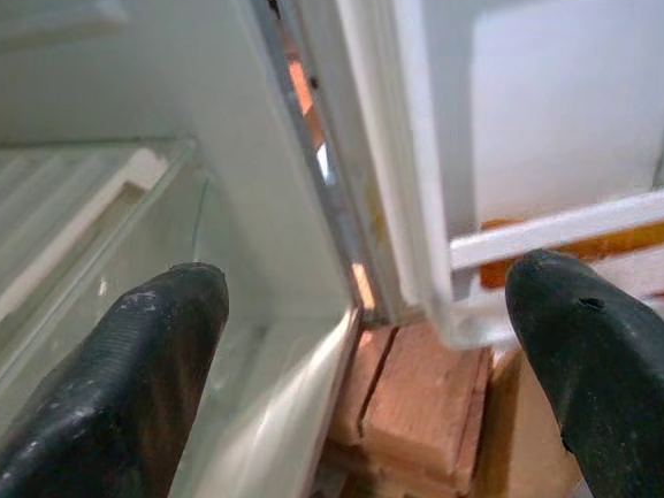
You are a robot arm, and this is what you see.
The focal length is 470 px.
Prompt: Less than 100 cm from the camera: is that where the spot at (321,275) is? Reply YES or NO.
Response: YES.

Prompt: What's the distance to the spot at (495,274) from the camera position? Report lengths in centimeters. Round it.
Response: It's roughly 36 cm from the lens.

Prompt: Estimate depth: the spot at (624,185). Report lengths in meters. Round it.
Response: 0.38 m.

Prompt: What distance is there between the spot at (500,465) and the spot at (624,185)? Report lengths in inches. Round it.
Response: The distance is about 14 in.

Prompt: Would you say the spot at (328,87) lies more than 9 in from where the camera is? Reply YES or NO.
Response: YES.

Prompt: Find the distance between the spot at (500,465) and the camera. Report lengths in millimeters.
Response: 546 mm from the camera.

